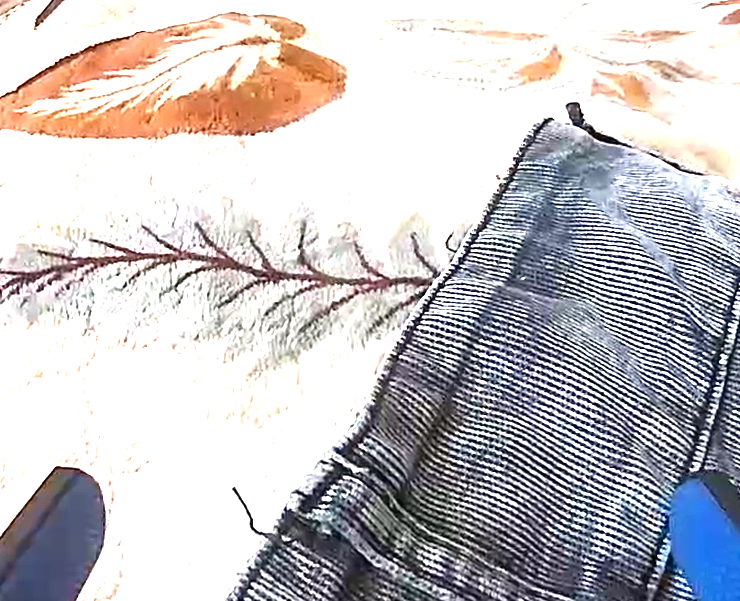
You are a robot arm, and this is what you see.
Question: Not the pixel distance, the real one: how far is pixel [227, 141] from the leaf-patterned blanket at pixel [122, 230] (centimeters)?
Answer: 5.5 cm.

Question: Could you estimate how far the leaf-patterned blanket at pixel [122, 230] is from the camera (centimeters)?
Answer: 20.5 cm.

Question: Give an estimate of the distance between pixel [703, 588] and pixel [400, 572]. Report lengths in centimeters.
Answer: 4.9 cm.

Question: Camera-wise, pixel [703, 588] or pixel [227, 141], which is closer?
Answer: Pixel [703, 588].

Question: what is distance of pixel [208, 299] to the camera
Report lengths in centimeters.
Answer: 18.5 cm.

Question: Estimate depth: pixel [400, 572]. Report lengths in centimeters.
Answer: 10.3 cm.

